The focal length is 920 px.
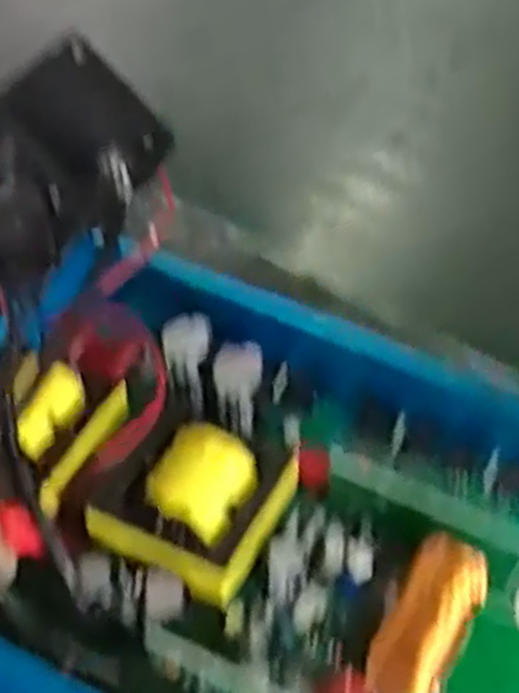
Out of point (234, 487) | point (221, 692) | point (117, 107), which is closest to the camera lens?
point (221, 692)

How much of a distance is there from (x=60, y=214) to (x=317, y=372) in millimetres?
97

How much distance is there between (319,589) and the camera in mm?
267

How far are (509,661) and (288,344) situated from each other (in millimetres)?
122

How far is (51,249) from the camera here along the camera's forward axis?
0.986 ft

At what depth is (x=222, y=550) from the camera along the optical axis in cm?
25.1

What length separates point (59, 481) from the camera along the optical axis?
0.265 m

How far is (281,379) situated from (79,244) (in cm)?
7.9

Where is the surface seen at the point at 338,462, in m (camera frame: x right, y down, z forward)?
(0.023, 0.033, 0.260)

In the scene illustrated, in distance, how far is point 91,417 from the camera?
0.918ft

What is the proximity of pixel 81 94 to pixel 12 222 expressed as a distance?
4.4 cm

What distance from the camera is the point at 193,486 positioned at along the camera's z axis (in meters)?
0.259

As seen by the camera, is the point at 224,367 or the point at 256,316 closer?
the point at 224,367

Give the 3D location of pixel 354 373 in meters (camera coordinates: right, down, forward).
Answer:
(0.031, 0.009, 0.304)

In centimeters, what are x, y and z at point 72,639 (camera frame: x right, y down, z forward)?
(-5.3, 8.3, 25.2)

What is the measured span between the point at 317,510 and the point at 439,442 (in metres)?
0.049

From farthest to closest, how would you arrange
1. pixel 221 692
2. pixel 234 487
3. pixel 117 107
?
pixel 117 107 > pixel 234 487 > pixel 221 692

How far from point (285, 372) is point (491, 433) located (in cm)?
7.0

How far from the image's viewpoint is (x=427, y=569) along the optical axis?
9.07 inches

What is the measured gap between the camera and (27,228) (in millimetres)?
292

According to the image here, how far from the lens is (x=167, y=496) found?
0.840 ft

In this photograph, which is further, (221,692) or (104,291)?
(104,291)
